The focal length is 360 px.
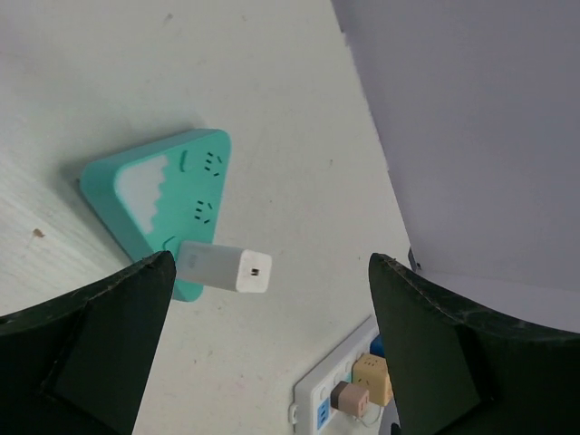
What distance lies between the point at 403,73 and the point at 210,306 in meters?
0.500

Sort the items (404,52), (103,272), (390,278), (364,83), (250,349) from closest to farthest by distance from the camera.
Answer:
(390,278), (103,272), (250,349), (404,52), (364,83)

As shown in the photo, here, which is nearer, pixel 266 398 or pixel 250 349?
pixel 250 349

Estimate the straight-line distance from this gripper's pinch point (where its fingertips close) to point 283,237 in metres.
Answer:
0.304

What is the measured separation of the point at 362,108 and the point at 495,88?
20.9 centimetres

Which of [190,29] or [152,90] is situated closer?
[152,90]

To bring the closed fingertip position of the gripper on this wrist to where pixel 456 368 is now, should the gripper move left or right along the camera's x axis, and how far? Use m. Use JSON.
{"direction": "right", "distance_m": 0.041}

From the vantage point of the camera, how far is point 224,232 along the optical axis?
0.367 meters

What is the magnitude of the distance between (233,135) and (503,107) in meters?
0.469

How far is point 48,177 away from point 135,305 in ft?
0.547

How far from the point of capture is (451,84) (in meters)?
0.581

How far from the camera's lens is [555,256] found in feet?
2.639

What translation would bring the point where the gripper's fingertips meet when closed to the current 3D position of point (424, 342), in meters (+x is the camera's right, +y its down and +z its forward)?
(0.041, 0.014, -0.059)

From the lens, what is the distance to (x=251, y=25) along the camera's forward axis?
1.257ft

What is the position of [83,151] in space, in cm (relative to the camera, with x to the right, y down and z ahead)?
(-14.0, -4.8, 24.7)

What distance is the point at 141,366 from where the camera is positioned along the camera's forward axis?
0.118 meters

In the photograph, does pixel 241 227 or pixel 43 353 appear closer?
pixel 43 353

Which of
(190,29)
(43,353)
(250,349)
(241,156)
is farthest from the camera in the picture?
(250,349)

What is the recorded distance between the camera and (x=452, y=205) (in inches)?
31.76

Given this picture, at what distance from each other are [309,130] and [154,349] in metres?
0.409

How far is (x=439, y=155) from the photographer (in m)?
0.709

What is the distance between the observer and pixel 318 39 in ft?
1.639

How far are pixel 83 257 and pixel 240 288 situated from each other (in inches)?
4.47

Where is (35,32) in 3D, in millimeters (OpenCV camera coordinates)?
(-154, -118, 220)

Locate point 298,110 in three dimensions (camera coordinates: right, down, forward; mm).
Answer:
(20, -146, 467)

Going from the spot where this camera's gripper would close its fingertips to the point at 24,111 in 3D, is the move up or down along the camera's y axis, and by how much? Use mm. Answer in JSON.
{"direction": "up", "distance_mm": 84}

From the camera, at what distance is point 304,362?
0.518m
